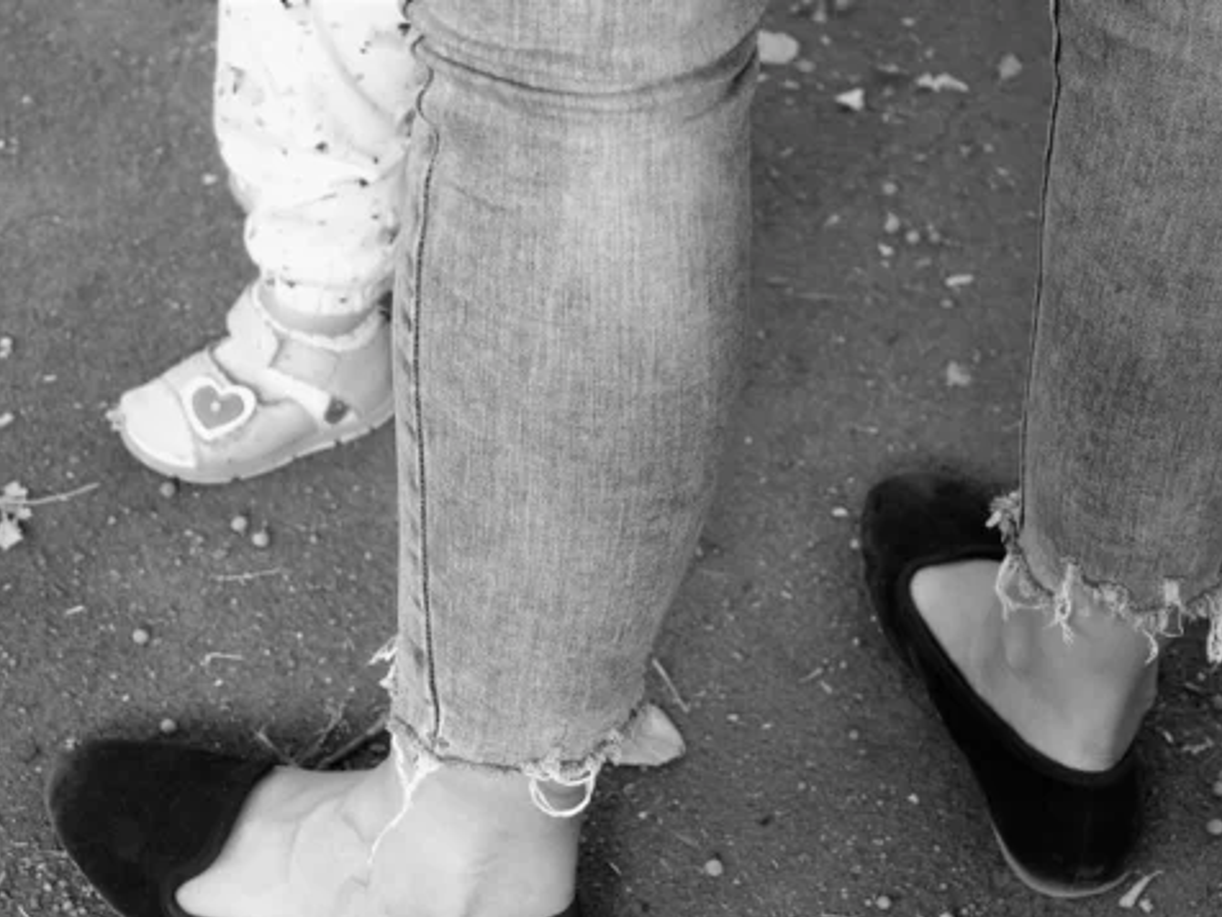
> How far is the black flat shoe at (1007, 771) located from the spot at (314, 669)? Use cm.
about 34.0 cm
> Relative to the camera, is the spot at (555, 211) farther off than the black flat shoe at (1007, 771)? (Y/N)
N
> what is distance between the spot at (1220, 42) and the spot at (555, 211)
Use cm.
about 24.0 cm
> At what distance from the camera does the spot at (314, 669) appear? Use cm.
about 122.0 cm
